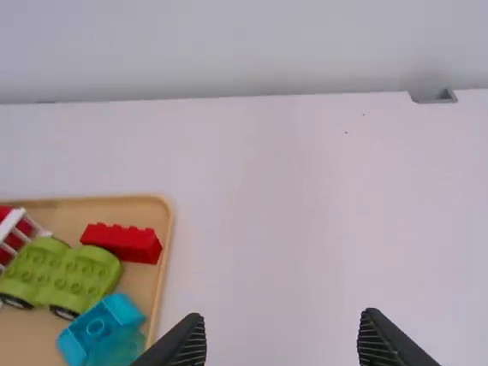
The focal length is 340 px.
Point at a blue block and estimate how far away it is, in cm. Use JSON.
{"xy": [101, 325], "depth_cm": 26.0}
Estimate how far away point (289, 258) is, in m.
0.32
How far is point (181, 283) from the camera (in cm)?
30.7
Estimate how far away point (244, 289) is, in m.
0.30
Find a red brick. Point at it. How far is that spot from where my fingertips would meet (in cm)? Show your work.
Where the fingertips would meet: at (283, 329), depth: about 9.5 cm
Red brick: at (122, 241), depth: about 29.5 cm
Forward = object depth - fingertip depth = 29.5 - 9.5 = 20.0 cm
Right of the fingertips: about -14.2 cm
Down from the fingertips: about -0.5 cm
Straight-line distance = sqrt(forward^2 + right^2 + down^2) = sqrt(20.0^2 + (-14.2)^2 + (-0.5)^2) = 24.5 cm
